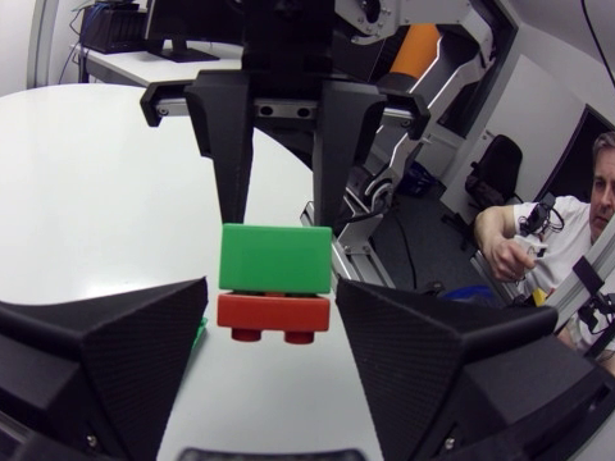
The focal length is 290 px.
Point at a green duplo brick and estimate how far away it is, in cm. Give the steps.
Location: (276, 258)
Opposite edges: (221, 257), (330, 260)
Span in pixels = √((330 − 221)² + (260 − 257)²) = 109 px
True span ≈ 3.1 cm
Depth = focal length × true span / span in pixels = 290 × 3.1 / 109 = 8.2 cm
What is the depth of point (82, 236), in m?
0.309
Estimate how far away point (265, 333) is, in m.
0.304
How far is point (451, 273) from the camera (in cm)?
177.0
